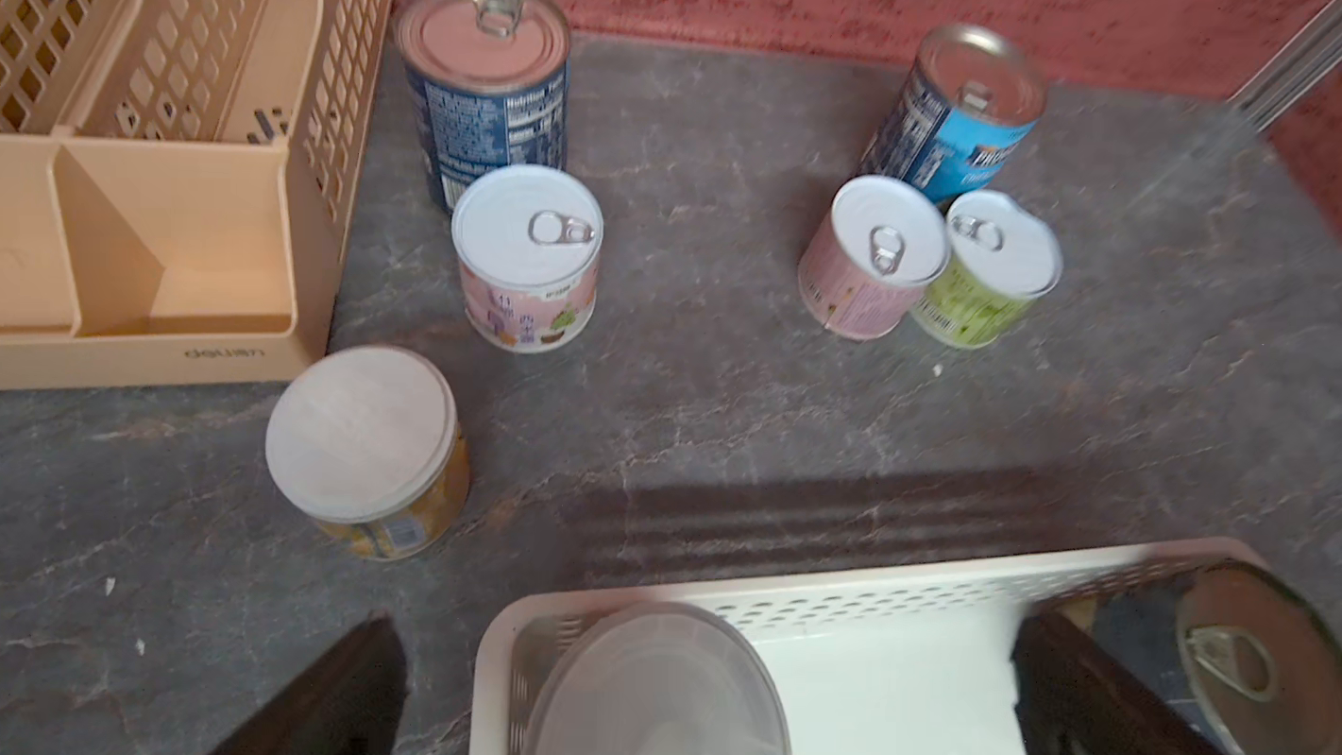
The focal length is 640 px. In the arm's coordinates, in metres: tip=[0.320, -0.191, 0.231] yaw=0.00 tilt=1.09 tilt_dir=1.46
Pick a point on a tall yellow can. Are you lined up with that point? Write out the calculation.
Tall yellow can: at (653, 725)
Where the gripper would land if lowered vertically: (639, 693)
Error right in the picture ≈ 0.004 m
Error up in the picture ≈ -0.006 m
Picture right, in the arm's axes = (cos(yaw), sin(yaw)) = (cos(0.00), sin(0.00)) = (1.000, 0.000)
Picture up, in the arm's axes = (-sin(yaw), cos(yaw)) = (0.000, 1.000)
Move = error right · picture right + error up · picture up = 0.004 · (1.000, 0.000) + (-0.006) · (0.000, 1.000) = (0.004, -0.006) m
Goal = tip + move = (0.320, -0.191) + (0.004, -0.006) = (0.324, -0.197) m
Distance to move = √(0.004² + (-0.006)²) = 0.007 m
Lined up (within 0.02 m)? 0.007 < 0.02, so yes
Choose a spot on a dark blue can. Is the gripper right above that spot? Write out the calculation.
Dark blue can: at (487, 96)
Where the gripper would land if lowered vertically: (639, 693)
Error right in the picture ≈ -0.083 m
Error up in the picture ≈ 0.233 m
Picture right, in the arm's axes = (cos(yaw), sin(yaw)) = (cos(0.00), sin(0.00)) = (1.000, 0.000)
Picture up, in the arm's axes = (-sin(yaw), cos(yaw)) = (0.000, 1.000)
Move = error right · picture right + error up · picture up = -0.083 · (1.000, 0.000) + 0.233 · (0.000, 1.000) = (-0.083, 0.233) m
Goal = tip + move = (0.320, -0.191) + (-0.083, 0.233) = (0.237, 0.042) m
Distance to move = √((-0.083)² + 0.233²) = 0.247 m
Lined up (within 0.02 m)? 0.247 ≥ 0.02, so no
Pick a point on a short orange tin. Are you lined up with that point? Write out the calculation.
Short orange tin: at (367, 450)
Where the gripper would land if lowered vertically: (639, 693)
Error right in the picture ≈ -0.100 m
Error up in the picture ≈ 0.079 m
Picture right, in the arm's axes = (cos(yaw), sin(yaw)) = (cos(0.00), sin(0.00)) = (1.000, 0.000)
Picture up, in the arm's axes = (-sin(yaw), cos(yaw)) = (0.000, 1.000)
Move = error right · picture right + error up · picture up = -0.100 · (1.000, 0.000) + 0.079 · (0.000, 1.000) = (-0.100, 0.079) m
Goal = tip + move = (0.320, -0.191) + (-0.100, 0.079) = (0.220, -0.112) m
Distance to move = √((-0.100)² + 0.079²) = 0.127 m
Lined up (within 0.02 m)? 0.127 ≥ 0.02, so no
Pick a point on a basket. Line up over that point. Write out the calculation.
Basket: at (889, 576)
Where the gripper would land if lowered vertically: (639, 693)
Error right in the picture ≈ 0.107 m
Error up in the picture ≈ 0.045 m
Picture right, in the arm's axes = (cos(yaw), sin(yaw)) = (cos(0.00), sin(0.00)) = (1.000, 0.000)
Picture up, in the arm's axes = (-sin(yaw), cos(yaw)) = (0.000, 1.000)
Move = error right · picture right + error up · picture up = 0.107 · (1.000, 0.000) + 0.045 · (0.000, 1.000) = (0.107, 0.045) m
Goal = tip + move = (0.320, -0.191) + (0.107, 0.045) = (0.427, -0.146) m
Distance to move = √(0.107² + 0.045²) = 0.116 m
Lined up to begin with (within 0.02 m)? 0.116 ≥ 0.02, so no
